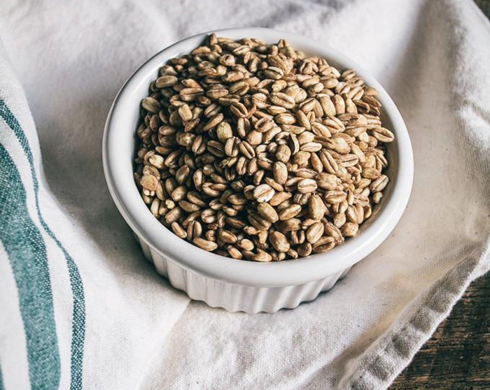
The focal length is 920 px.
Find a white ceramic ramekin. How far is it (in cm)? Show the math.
Position in the image: (244, 273)
Edges: (105, 165), (386, 236)
Size in pixels = √((386 − 105)² + (236 − 165)²) = 290 px
Actual size ≈ 8.4 cm
Depth = focal length × actual size ÷ size in pixels = 920 × 8.4 ÷ 290 = 26.6 cm
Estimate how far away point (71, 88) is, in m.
0.31
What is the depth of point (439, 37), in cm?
32.7
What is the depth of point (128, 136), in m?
0.27
